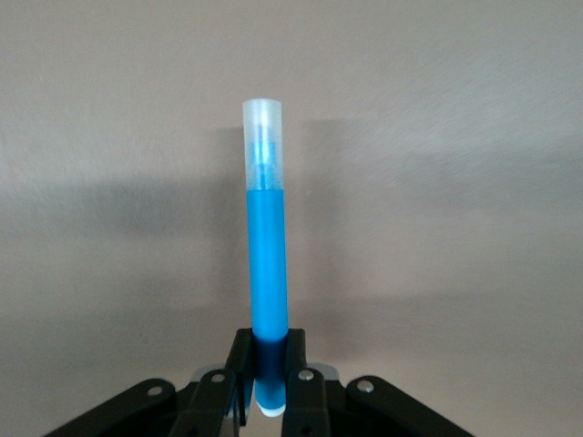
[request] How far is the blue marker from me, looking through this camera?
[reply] 13.4 cm, roughly.
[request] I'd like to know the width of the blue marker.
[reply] Around 1.4 cm, I'd say.
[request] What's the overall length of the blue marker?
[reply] Roughly 12.9 cm at its longest.
